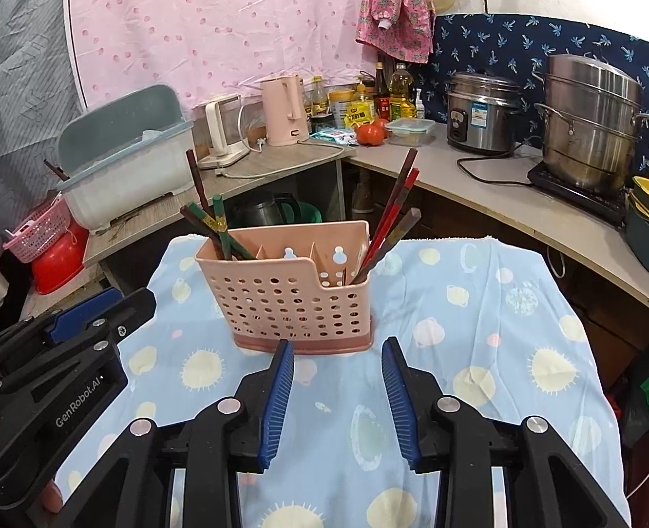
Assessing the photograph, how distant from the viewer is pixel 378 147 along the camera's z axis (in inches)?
37.11

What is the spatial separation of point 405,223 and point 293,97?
853 mm

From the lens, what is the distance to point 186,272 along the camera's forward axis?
521 millimetres

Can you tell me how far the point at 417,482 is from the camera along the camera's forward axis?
0.724 feet

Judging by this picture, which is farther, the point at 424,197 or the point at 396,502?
the point at 424,197

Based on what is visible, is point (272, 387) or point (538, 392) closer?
point (272, 387)

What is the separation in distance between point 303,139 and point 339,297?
831mm

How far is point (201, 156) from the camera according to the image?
94.2 centimetres

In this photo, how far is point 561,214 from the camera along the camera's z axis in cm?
51.6

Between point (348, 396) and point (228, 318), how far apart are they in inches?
6.91

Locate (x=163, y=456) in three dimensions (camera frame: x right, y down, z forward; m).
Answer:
(-0.044, 0.051, 0.061)

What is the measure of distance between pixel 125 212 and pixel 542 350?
92.3 cm

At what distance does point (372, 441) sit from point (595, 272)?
1.617ft

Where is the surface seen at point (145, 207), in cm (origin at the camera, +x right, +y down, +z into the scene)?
(-49.8, -16.0, 72.4)

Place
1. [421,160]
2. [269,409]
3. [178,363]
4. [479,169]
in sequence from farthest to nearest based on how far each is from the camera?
[421,160]
[479,169]
[178,363]
[269,409]

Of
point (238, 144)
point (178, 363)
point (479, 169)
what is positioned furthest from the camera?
point (238, 144)

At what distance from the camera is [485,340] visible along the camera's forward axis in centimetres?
33.1

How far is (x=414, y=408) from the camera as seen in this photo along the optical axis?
0.08m

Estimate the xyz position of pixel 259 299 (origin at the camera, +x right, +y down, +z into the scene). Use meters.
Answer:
(-0.071, 0.039, 0.325)

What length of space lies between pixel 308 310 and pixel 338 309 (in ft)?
0.11

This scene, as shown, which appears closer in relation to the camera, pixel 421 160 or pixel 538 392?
pixel 538 392

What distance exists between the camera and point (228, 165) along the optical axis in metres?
0.87

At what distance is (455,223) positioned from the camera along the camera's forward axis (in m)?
0.74
